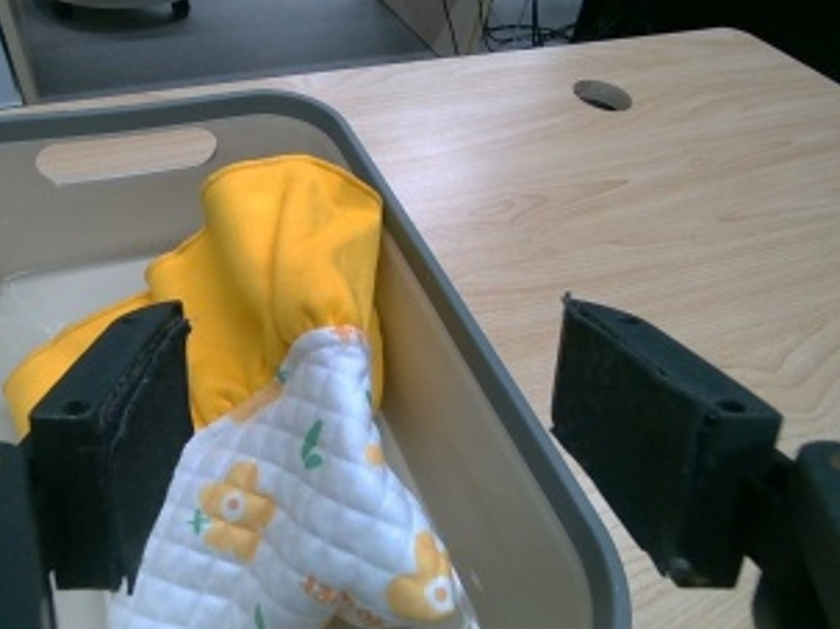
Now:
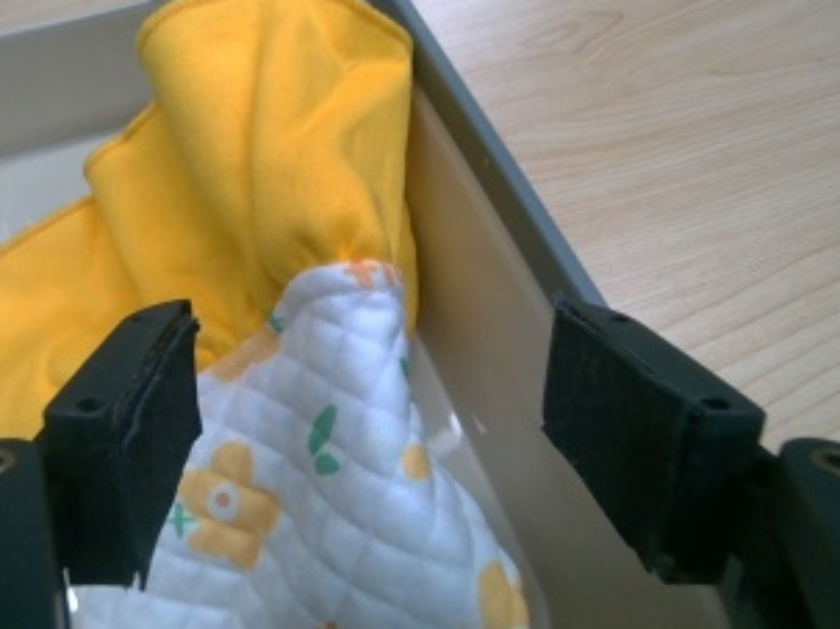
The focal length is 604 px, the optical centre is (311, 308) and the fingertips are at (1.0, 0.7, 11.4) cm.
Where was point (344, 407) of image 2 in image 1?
[328, 420]
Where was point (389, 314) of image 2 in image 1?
[360, 362]
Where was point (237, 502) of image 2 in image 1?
[243, 506]
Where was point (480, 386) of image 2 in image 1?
[433, 461]
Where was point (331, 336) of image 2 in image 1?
[320, 375]
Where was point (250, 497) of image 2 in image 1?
[254, 500]
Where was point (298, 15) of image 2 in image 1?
[308, 178]
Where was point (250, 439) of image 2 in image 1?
[257, 458]
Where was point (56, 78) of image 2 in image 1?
[123, 213]
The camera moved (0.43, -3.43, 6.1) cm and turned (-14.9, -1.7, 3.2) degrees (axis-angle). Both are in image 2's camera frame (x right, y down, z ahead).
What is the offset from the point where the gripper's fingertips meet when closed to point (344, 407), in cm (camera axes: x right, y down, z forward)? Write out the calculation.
Same point in image 1: (328, 420)
Lens distortion: small
With the camera's turn undone = (328, 420) rotated by (14.9, 1.7, -3.2) degrees = (347, 260)
Parallax in y = 260 − 407 = -147 px
Pixels from centre = 260 − 308 = -48 px
Depth = (focal length × move down − pixels from centre × move ahead) / parallax = (604 × (-3.43) − (-48) × 6.1) / (-147) = (-2071.72 − (-292.8)) / (-147) = -1778.92 / (-147) = 12.1 cm
Right of the camera = (x − centre x) × depth / focal length = (344 − 311) × 12.1 / 604 = 0.7 cm
Down from the camera = (y − centre y) × depth / focal length = (407 − 308) × 12.1 / 604 = 2.0 cm
Offset = (right, down, depth) − fingertips = (0.7, 2.0, 12.1) − (1.0, 0.7, 11.4) = (-0.3, 1.3, 0.7) cm
Between the fingers? maybe
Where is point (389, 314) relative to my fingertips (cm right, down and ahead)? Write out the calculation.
Same point in image 1: (360, 362)
Lens distortion: small
With the camera's turn undone = (360, 362) rotated by (14.9, 1.7, -3.2) degrees = (377, 200)
Parallax in y = 200 − 314 = -114 px
Pixels from centre = 200 − 308 = -108 px
Depth = (focal length × move down − pixels from centre × move ahead) / parallax = (604 × (-3.43) − (-108) × 6.1) / (-114) = (-2071.72 − (-658.8)) / (-114) = -1412.92 / (-114) = 12.4 cm
Right of the camera = (x − centre x) × depth / focal length = (389 − 311) × 12.4 / 604 = 1.6 cm
Down from the camera = (y − centre y) × depth / focal length = (314 − 308) × 12.4 / 604 = 0.1 cm
Offset = (right, down, depth) − fingertips = (1.6, 0.1, 12.4) − (1.0, 0.7, 11.4) = (0.6, -0.6, 1.0) cm
Between the fingers? maybe
